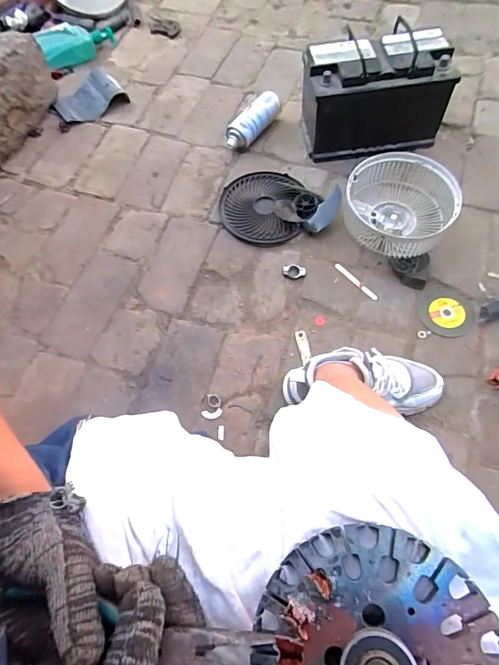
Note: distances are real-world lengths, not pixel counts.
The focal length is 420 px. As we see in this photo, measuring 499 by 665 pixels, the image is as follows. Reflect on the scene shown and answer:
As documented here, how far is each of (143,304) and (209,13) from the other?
1041mm

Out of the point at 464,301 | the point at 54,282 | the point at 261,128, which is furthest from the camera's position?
the point at 261,128

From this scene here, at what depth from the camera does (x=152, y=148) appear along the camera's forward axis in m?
1.067

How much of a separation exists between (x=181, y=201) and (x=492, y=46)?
0.958 m

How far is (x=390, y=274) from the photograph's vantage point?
0.853 m

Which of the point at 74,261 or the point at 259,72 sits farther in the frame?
the point at 259,72

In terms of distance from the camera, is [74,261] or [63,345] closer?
[63,345]

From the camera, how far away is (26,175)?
1.052 m

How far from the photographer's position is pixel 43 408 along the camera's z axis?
30.74 inches

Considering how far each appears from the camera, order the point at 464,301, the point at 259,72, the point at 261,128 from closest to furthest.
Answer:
the point at 464,301, the point at 261,128, the point at 259,72

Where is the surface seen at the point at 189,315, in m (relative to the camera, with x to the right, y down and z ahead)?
(-0.121, -0.035, 0.842)

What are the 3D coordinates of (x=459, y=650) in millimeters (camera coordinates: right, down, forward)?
(115, 173, 226)

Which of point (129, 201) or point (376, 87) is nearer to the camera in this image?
point (376, 87)

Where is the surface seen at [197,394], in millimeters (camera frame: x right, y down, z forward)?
(-97, 115, 774)

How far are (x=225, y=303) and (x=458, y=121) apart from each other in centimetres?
72.0

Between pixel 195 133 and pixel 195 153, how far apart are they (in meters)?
0.069

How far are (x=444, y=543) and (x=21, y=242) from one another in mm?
1007

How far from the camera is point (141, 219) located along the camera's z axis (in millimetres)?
960

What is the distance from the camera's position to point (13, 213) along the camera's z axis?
0.989 m

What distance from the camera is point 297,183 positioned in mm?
954

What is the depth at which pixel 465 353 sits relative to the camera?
0.753 m

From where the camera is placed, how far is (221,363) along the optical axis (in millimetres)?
801

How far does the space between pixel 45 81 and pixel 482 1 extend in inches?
47.61
